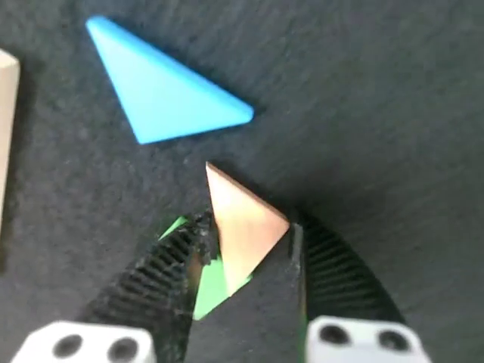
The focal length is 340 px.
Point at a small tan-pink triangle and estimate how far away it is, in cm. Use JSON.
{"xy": [242, 219], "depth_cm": 12.1}
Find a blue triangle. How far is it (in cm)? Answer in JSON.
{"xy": [162, 91], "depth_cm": 9.7}
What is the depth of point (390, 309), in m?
0.085
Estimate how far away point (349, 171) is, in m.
0.109
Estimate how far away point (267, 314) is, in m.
0.151
